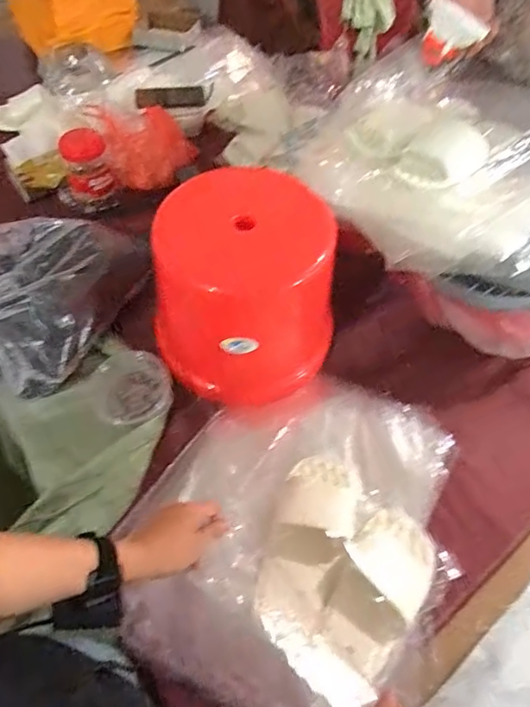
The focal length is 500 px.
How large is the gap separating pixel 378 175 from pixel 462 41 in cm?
28.3

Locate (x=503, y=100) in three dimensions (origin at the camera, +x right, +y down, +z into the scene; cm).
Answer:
(39.8, -42.3, 82.4)

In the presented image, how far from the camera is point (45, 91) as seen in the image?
1.025m

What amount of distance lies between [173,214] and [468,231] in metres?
0.386

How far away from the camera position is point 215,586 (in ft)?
2.043

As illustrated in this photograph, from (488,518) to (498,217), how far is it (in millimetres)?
402

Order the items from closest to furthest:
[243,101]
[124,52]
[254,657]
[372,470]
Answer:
[254,657] → [372,470] → [243,101] → [124,52]

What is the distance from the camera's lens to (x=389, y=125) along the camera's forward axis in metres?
0.758

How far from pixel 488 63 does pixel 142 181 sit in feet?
2.175

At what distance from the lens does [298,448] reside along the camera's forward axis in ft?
2.367

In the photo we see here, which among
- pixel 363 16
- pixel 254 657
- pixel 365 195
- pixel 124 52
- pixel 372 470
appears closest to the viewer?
pixel 254 657

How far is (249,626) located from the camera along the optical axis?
614mm

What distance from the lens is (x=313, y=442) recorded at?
28.42 inches

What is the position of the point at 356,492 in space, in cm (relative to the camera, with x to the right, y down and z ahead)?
(12.0, 18.1, 68.5)

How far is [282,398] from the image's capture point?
0.786m

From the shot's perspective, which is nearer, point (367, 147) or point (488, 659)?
point (488, 659)

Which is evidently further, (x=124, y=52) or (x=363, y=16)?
(x=363, y=16)

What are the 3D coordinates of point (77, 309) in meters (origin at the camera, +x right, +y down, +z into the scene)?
(-0.274, -0.065, 0.721)

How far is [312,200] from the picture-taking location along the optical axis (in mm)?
662

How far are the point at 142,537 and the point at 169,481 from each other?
0.542 ft

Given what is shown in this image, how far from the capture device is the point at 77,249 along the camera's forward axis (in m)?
0.784

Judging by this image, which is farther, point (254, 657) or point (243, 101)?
point (243, 101)

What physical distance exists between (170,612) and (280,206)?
530 millimetres
